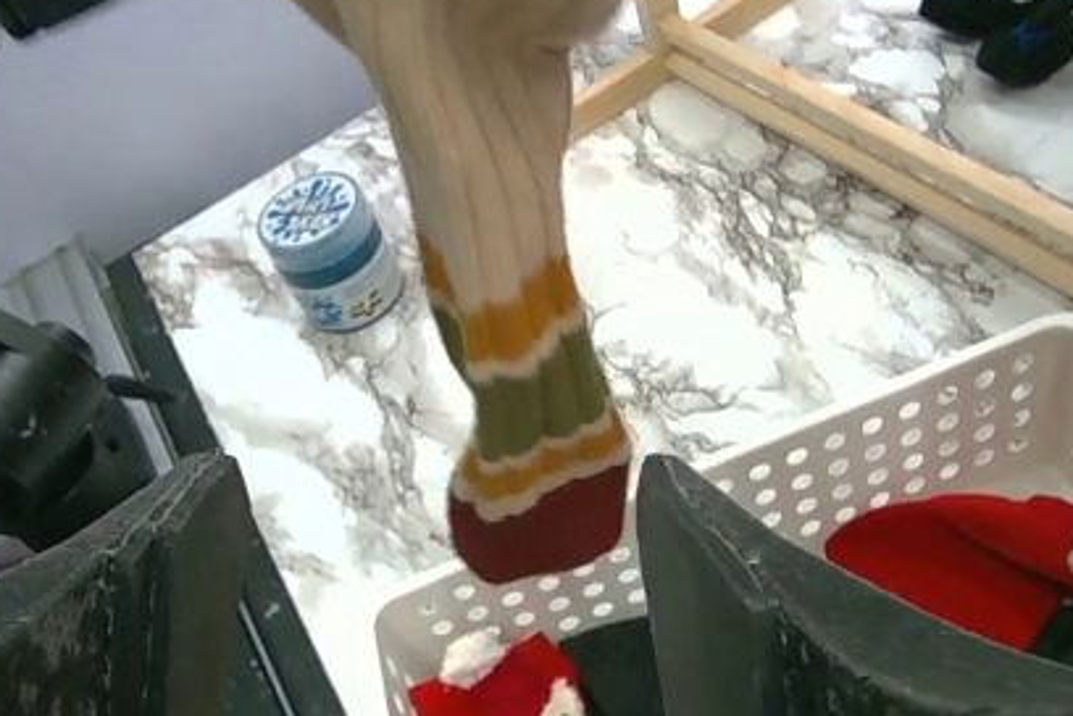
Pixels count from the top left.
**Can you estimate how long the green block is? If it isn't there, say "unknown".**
unknown

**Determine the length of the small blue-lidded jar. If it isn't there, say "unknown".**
93 millimetres

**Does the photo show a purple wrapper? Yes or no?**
no

